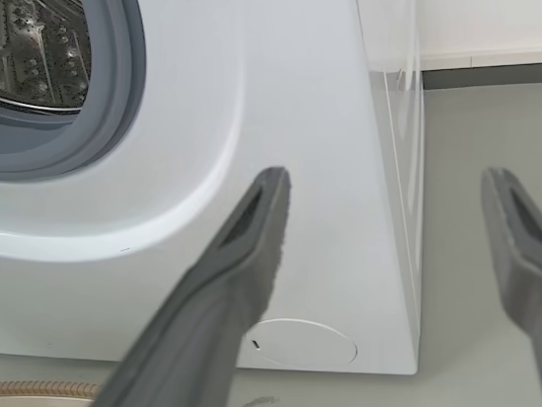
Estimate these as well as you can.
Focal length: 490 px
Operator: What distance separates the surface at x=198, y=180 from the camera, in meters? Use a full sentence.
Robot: Along the camera's viewing axis, the surface at x=198, y=180 is 0.393m out.
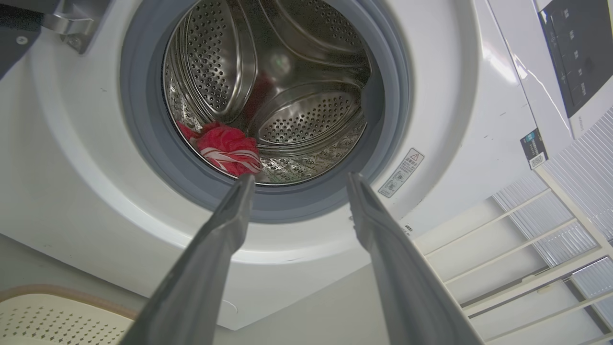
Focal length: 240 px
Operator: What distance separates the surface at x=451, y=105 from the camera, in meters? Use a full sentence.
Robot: Along the camera's viewing axis, the surface at x=451, y=105 is 0.282m out.
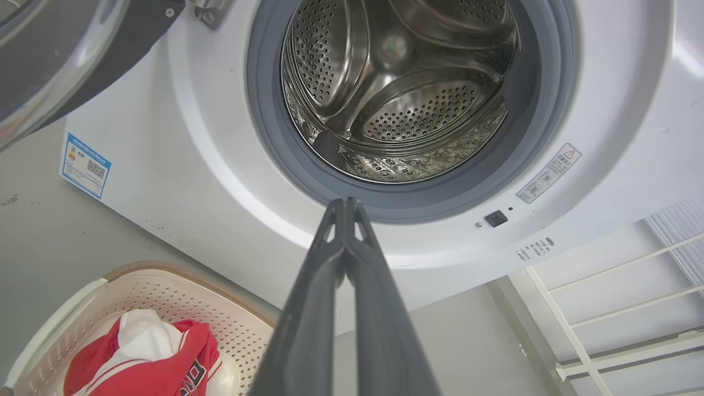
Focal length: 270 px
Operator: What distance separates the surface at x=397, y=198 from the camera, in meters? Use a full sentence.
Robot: Along the camera's viewing axis, the surface at x=397, y=198 is 0.409m out.
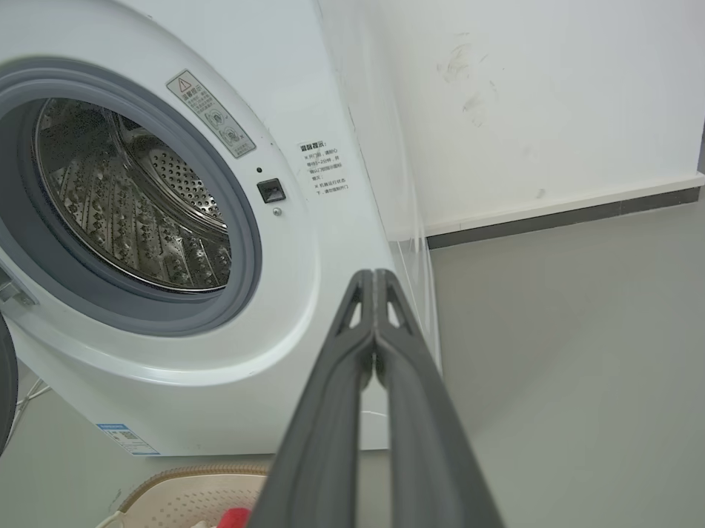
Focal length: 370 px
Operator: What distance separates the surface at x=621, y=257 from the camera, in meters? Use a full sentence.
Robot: Along the camera's viewing axis, the surface at x=621, y=257 is 0.798m out.
